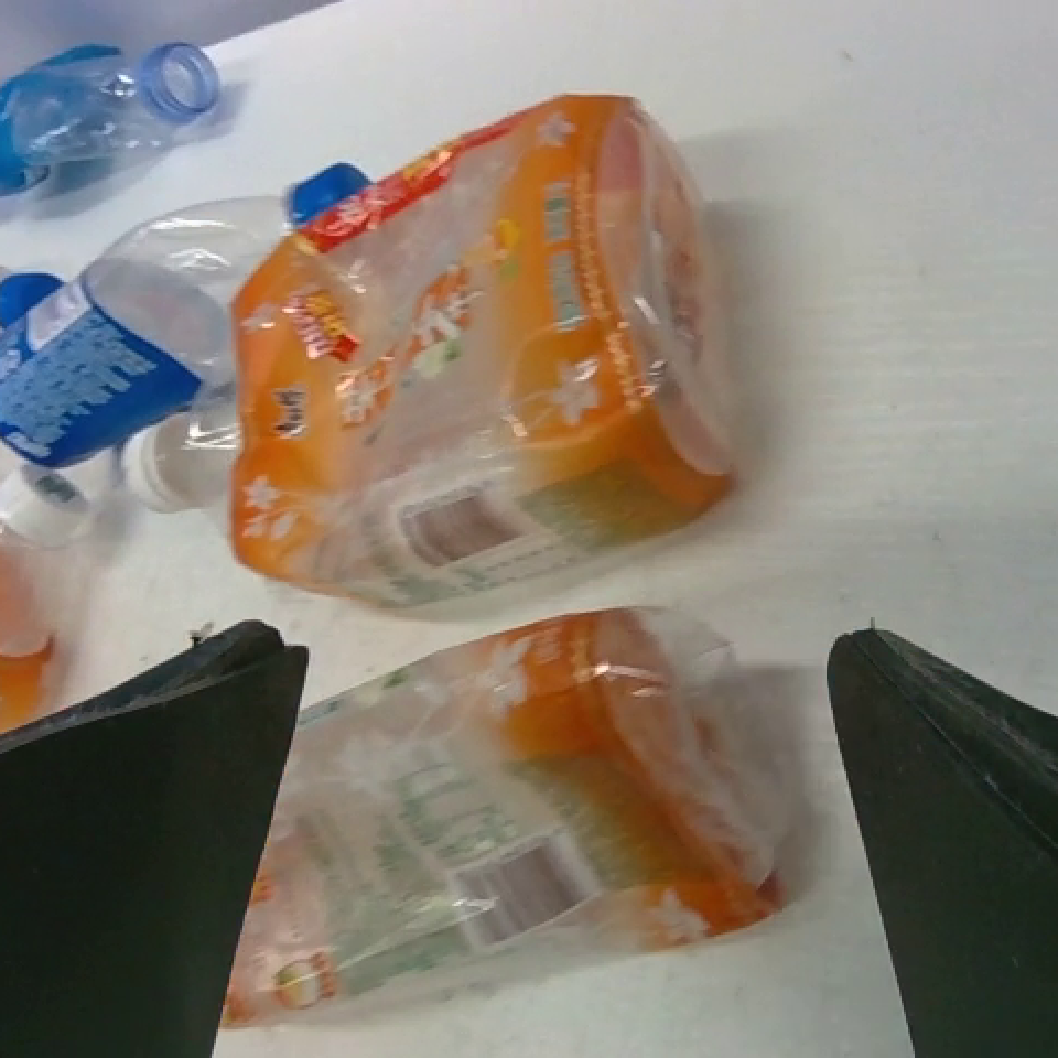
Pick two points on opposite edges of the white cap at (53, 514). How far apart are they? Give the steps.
True size ~ 3.0 cm
Opposite edges: (48, 467), (57, 546)
Apparent size = sqrt((57 - 48)**2 + (546 - 467)**2) = 80 px
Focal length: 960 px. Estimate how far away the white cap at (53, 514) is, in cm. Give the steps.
Distance = focal length * true size / apparent size = 960 * 3.0 / 80 = 36.0 cm
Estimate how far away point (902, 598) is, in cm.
22.5
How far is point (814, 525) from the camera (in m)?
0.241
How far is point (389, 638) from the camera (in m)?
0.296
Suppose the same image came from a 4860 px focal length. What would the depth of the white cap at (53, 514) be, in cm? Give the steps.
Distance = focal length * true size / apparent size = 4860 * 3.0 / 80 = 182.2 cm
